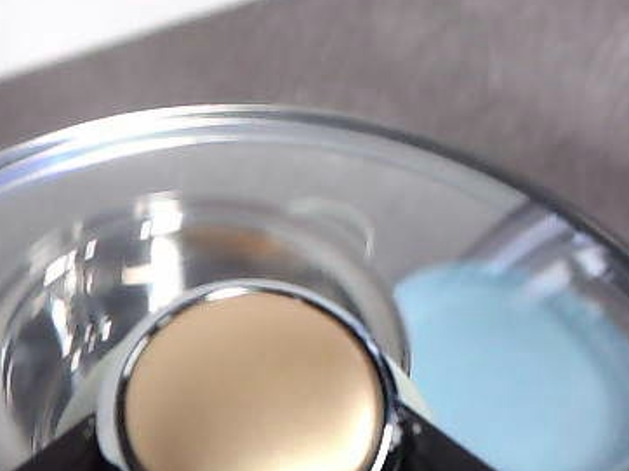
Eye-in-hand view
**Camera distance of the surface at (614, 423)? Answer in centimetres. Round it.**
Around 55 cm

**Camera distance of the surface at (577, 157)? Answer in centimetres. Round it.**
Around 77 cm

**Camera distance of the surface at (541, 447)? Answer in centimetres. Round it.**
Around 54 cm

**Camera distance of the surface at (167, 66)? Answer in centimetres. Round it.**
Around 85 cm

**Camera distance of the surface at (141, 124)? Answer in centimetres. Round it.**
Around 21 cm

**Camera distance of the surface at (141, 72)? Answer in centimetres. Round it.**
Around 84 cm

